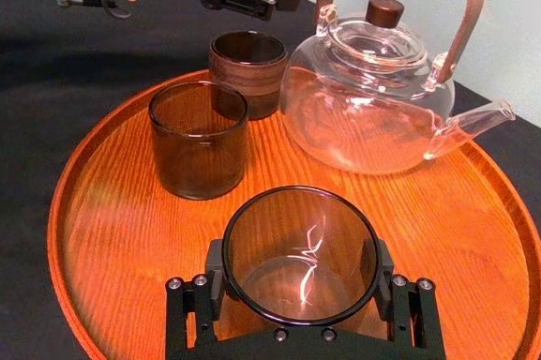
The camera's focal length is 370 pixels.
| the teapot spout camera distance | 10 inches |
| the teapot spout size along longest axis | 2 inches |
